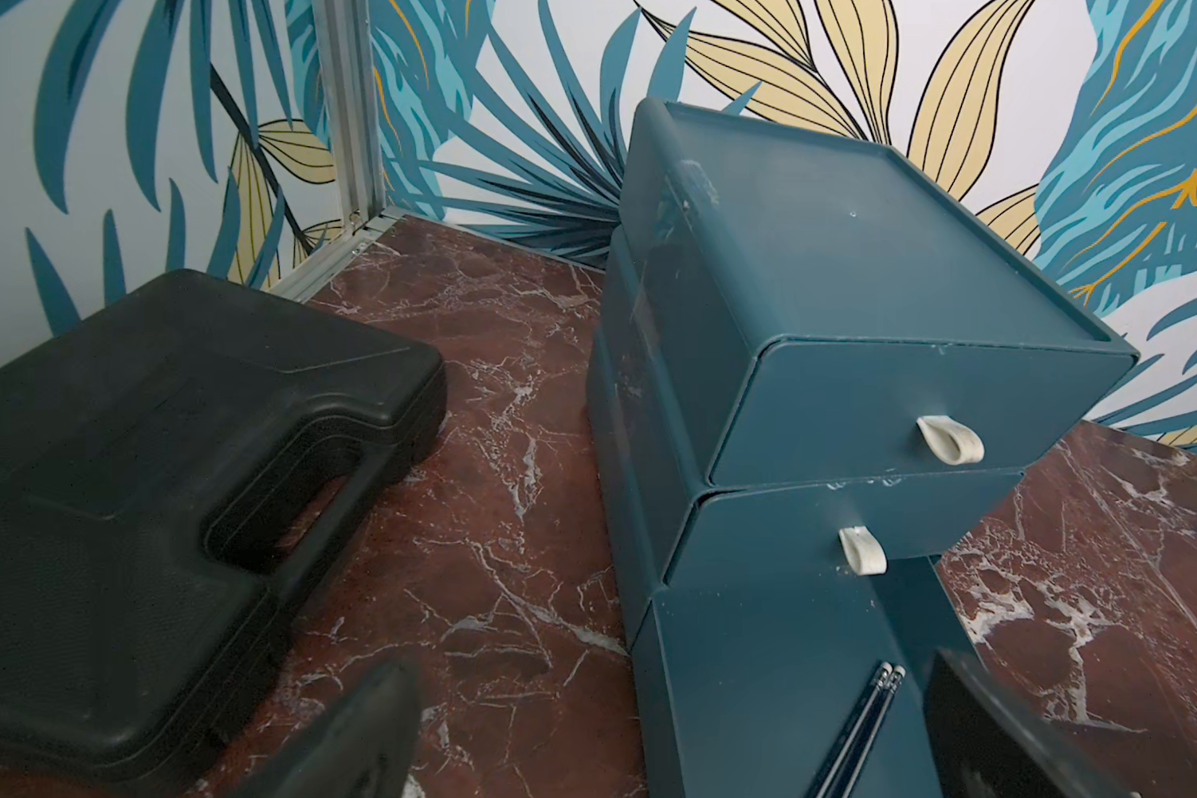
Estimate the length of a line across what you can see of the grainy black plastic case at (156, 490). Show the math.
True size ≈ 26.0 cm
Opposite edges: (83, 775), (212, 277)
Size in pixels = √((212 - 83)² + (775 - 277)²) = 514 px
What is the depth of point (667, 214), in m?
0.25
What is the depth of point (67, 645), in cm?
19.9
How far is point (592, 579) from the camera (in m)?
0.34
